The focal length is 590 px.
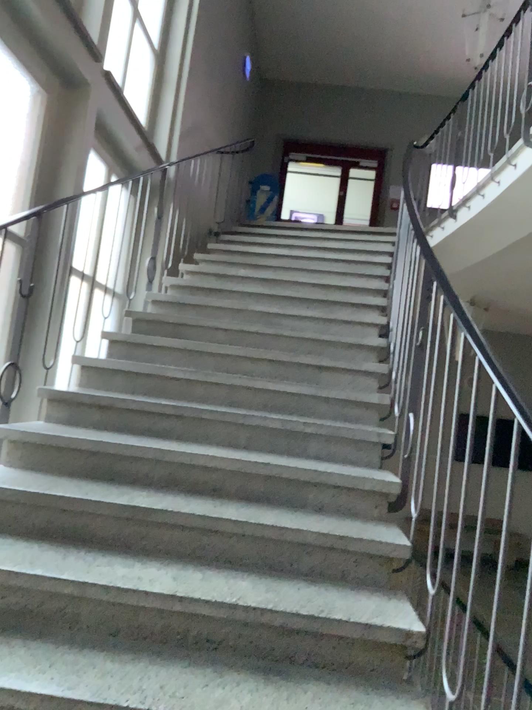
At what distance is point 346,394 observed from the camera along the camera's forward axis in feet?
9.82

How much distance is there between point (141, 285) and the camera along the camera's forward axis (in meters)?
3.97

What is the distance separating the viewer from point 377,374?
321 centimetres

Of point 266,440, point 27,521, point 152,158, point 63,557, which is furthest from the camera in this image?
point 152,158

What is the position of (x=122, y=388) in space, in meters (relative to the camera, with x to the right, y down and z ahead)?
(-0.72, 0.20, 2.97)

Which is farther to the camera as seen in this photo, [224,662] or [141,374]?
[141,374]

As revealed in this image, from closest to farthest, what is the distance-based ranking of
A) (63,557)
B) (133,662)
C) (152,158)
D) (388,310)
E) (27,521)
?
(133,662) → (63,557) → (27,521) → (388,310) → (152,158)

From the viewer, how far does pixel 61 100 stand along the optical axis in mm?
3299

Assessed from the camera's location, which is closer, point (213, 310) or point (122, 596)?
point (122, 596)

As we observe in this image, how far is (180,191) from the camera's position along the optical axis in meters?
4.72

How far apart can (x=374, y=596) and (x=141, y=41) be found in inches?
164

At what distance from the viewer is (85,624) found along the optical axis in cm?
170

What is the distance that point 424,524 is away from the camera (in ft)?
6.36

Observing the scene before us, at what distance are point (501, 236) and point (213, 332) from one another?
7.96 ft

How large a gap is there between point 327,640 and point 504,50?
4087 millimetres

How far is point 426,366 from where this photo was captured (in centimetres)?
208

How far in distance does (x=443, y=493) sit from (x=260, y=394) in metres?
1.34

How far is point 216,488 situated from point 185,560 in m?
0.39

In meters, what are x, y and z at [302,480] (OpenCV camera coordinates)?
(0.14, 0.51, 2.31)

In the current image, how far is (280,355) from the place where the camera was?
3.36 meters

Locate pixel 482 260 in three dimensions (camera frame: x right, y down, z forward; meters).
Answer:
(1.83, -0.73, 5.00)

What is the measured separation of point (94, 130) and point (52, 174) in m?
0.58

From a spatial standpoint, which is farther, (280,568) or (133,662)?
(280,568)
